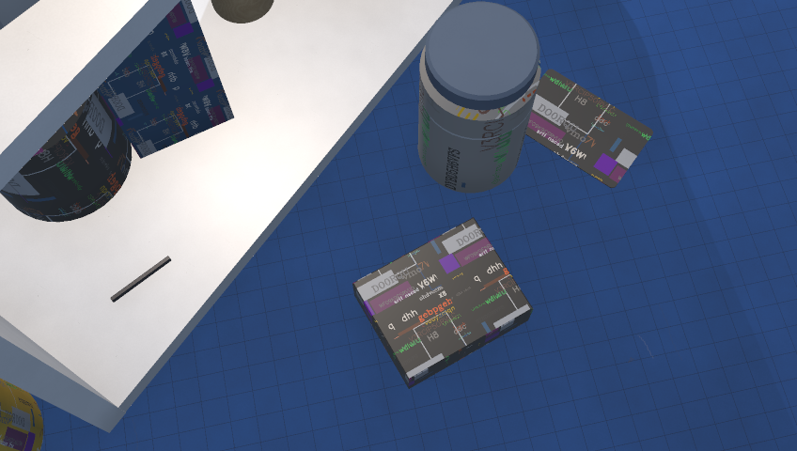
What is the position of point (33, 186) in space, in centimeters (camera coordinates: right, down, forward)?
(-21.4, -2.3, 53.7)

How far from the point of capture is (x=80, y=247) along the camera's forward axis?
23.16 inches

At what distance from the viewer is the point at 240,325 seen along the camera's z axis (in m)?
0.584

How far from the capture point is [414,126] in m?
0.635

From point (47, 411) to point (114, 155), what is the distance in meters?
0.163

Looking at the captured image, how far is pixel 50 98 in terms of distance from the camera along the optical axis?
1.087 ft

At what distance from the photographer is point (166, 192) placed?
0.602 meters

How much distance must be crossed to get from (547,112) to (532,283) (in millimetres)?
125

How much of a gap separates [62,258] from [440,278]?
9.50 inches

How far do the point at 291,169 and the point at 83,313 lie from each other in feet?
0.524

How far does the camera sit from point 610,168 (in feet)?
2.037

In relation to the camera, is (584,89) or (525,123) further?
(584,89)

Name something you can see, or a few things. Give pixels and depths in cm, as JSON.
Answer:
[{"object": "jar", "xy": [476, 95], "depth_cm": 49.8}]

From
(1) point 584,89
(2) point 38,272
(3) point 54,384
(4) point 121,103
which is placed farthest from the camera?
(1) point 584,89

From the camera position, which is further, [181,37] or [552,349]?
[552,349]

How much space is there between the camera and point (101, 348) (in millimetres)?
564

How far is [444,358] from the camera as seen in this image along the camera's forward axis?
0.547 m

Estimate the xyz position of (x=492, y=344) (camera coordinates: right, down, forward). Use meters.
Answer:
(0.059, 0.075, 0.578)
